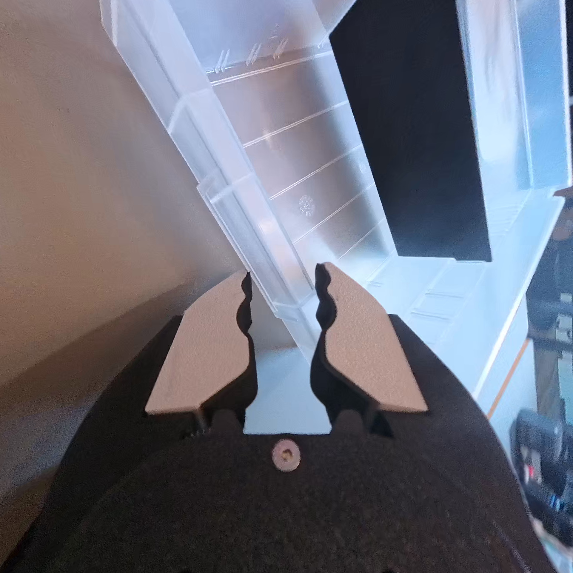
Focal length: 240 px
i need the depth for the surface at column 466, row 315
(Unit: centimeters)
Around 18.1 centimeters.
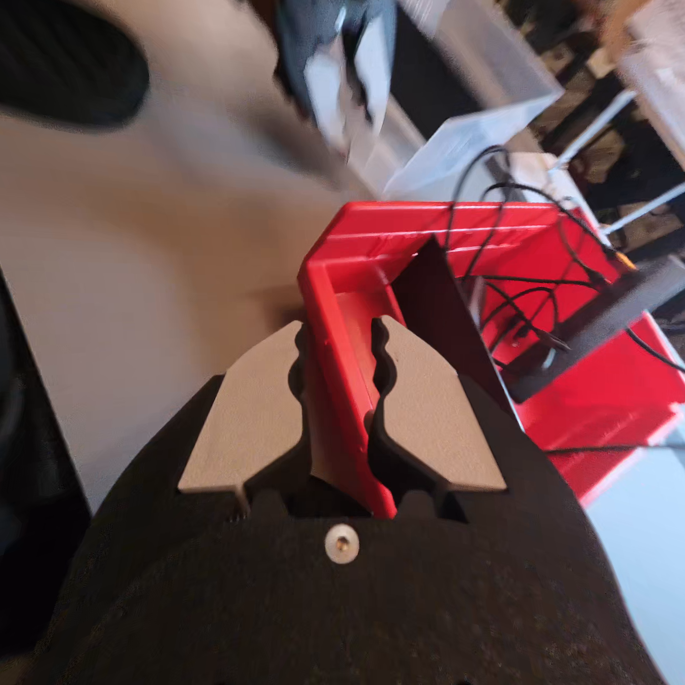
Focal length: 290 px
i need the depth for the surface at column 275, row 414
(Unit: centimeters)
Around 7.9 centimeters.
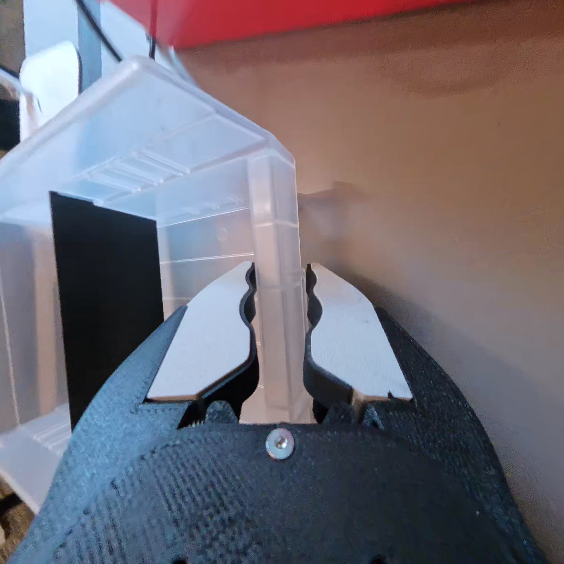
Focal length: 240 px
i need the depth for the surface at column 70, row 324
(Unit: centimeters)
Around 17.0 centimeters.
